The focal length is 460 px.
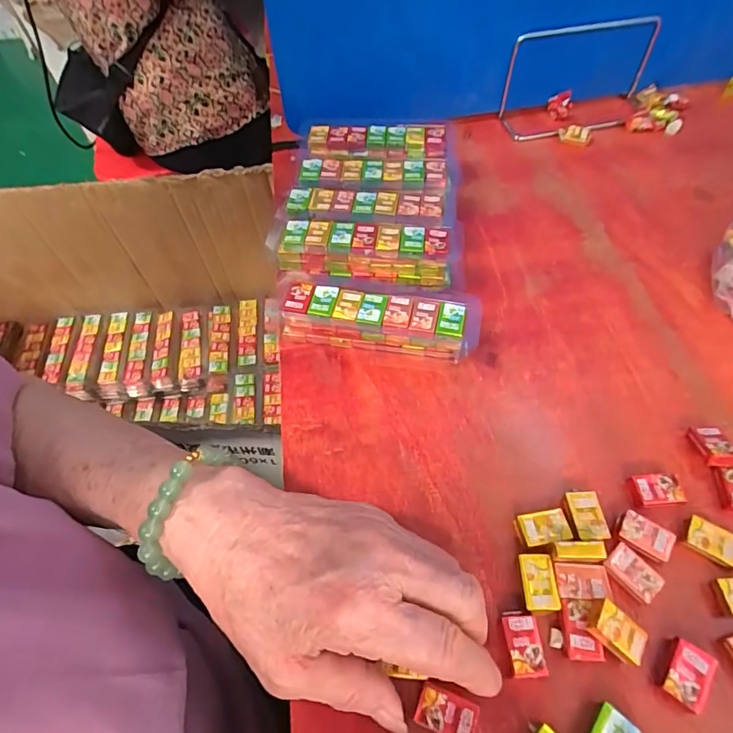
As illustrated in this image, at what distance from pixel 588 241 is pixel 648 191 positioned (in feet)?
0.313

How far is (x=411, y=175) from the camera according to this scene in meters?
0.370

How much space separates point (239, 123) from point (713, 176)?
0.660 metres

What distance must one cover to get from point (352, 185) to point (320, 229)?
2.41 inches

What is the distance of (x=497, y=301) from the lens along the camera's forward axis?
1.140 feet

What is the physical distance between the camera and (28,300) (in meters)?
0.685

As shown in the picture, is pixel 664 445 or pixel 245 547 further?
pixel 664 445

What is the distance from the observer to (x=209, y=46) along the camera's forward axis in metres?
0.718

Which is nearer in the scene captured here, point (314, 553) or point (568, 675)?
point (314, 553)

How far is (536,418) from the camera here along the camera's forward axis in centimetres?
28.8

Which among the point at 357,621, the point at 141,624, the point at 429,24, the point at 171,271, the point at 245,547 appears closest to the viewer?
the point at 357,621

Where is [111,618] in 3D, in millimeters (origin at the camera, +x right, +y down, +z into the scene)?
(-125, 123, 224)

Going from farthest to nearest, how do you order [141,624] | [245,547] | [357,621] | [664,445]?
[664,445]
[141,624]
[245,547]
[357,621]

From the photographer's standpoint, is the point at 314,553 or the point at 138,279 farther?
the point at 138,279

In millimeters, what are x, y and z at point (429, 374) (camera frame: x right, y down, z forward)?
(43, 5, 312)

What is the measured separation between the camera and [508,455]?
27.8cm

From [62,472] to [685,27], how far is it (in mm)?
684

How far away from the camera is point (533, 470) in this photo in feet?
0.887

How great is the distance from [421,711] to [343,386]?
7.07 inches

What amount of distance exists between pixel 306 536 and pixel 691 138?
0.538 metres

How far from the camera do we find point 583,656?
212 millimetres

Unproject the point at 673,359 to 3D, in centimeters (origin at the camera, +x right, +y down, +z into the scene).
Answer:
(20.9, -0.4, 31.2)

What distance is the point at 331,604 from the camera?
0.571ft
